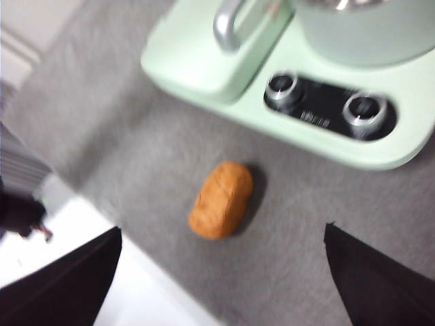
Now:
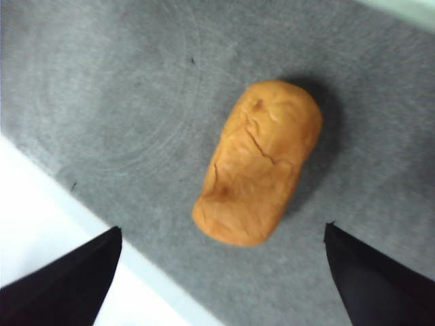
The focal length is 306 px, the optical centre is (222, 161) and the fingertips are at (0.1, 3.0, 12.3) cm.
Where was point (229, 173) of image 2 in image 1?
[206, 197]
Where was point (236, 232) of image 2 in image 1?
[207, 224]
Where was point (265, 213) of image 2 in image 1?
[220, 213]
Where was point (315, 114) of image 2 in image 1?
[249, 177]
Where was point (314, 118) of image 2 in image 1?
[248, 178]
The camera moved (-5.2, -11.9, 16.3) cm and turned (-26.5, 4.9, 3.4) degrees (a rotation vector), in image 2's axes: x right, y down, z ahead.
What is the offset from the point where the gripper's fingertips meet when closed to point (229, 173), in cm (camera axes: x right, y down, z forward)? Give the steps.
Same point in image 1: (206, 197)
Lens distortion: small
With the camera's turn undone = (206, 197) rotated by (26.5, -4.9, -3.4) degrees = (175, 52)
Shift in y = 52 - 173 = -121 px
Pixels from centre = 52 - 161 = -109 px
Depth = (focal length * move down - pixels from centre * move ahead) / shift = (306 * (-11.9) - (-109) * 16.3) / (-121) = (-3641.4 - (-1776.7)) / (-121) = -1864.7 / (-121) = 15.4 cm
Right of the camera = (x - centre x) * depth / focal length = (229 - 222) * 15.4 / 306 = 0.4 cm
Down from the camera = (y - centre y) * depth / focal length = (173 - 161) * 15.4 / 306 = 0.6 cm
From the fingertips = (right, down, depth) - fingertips = (0.4, 0.6, 15.4) - (0.1, 3.0, 12.3) = (0.3, -2.4, 3.1) cm
Would the fingertips close on that exact spot? no
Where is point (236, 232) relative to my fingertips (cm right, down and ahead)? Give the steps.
Same point in image 1: (207, 224)
Lens distortion: small
With the camera's turn undone = (207, 224) rotated by (26.5, -4.9, -3.4) degrees = (179, 81)
Shift in y = 81 - 232 = -151 px
Pixels from centre = 81 - 161 = -80 px
Depth = (focal length * move down - pixels from centre * move ahead) / shift = (306 * (-11.9) - (-80) * 16.3) / (-151) = (-3641.4 - (-1304)) / (-151) = -2337.4 / (-151) = 15.5 cm
Right of the camera = (x - centre x) * depth / focal length = (236 - 222) * 15.5 / 306 = 0.7 cm
Down from the camera = (y - centre y) * depth / focal length = (232 - 161) * 15.5 / 306 = 3.6 cm
From the fingertips = (right, down, depth) - fingertips = (0.7, 3.6, 15.5) - (0.1, 3.0, 12.3) = (0.6, 0.6, 3.2) cm
Would the fingertips close on that exact spot? no
